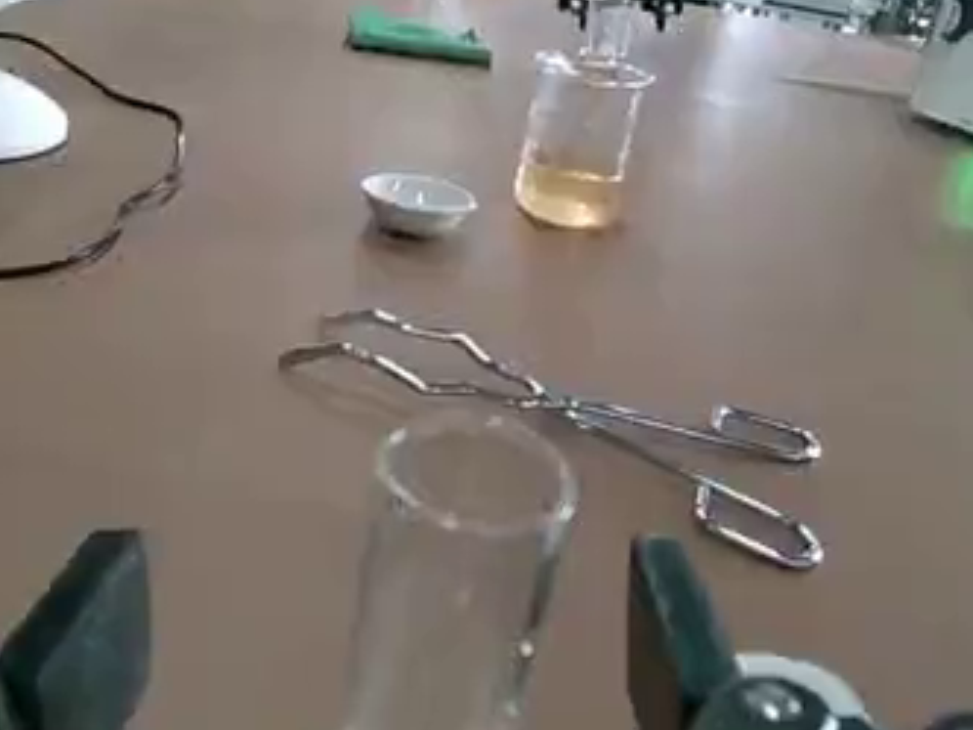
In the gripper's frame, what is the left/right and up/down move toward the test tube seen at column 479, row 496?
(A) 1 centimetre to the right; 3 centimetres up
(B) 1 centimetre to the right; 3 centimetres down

A

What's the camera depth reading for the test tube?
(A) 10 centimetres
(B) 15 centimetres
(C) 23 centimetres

A

